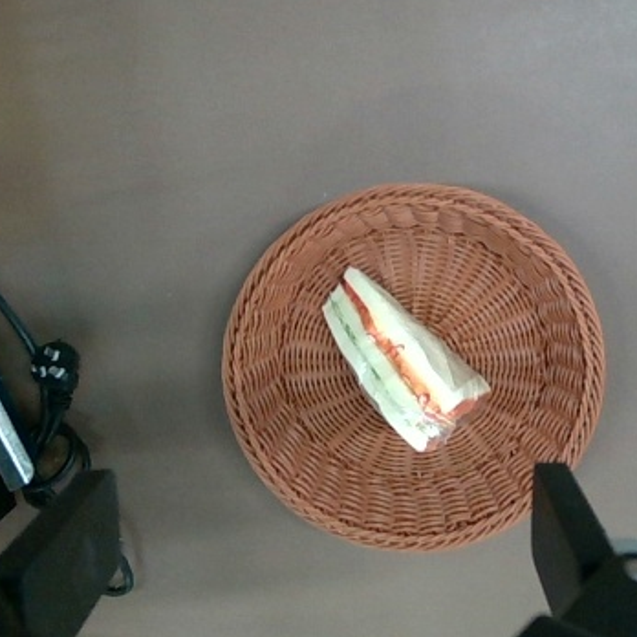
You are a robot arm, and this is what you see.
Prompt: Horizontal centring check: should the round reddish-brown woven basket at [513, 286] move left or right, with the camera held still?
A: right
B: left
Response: B

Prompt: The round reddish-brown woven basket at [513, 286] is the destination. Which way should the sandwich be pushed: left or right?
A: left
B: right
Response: B

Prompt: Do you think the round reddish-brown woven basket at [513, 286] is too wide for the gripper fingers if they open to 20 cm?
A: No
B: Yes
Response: B

